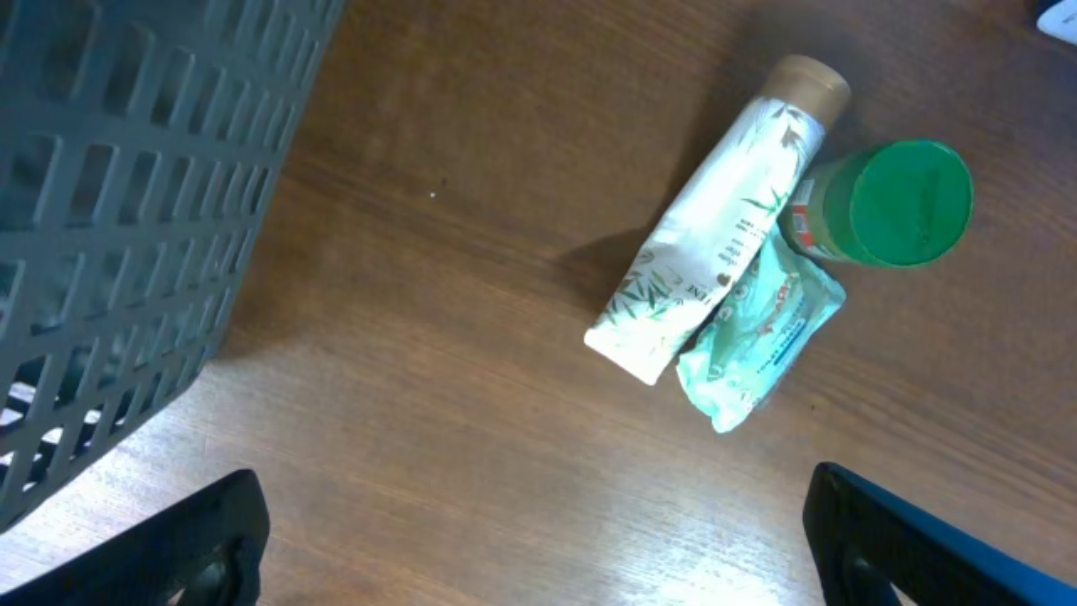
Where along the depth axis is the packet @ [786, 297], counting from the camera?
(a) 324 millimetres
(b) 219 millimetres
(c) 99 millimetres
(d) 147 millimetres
a

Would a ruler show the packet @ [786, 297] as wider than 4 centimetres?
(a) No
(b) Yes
b

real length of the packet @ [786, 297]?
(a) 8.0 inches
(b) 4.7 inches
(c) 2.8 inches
b

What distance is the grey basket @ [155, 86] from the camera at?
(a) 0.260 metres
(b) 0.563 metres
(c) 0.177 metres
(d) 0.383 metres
c

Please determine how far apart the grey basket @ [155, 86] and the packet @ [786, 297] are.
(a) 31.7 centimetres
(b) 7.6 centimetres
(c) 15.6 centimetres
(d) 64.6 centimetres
a

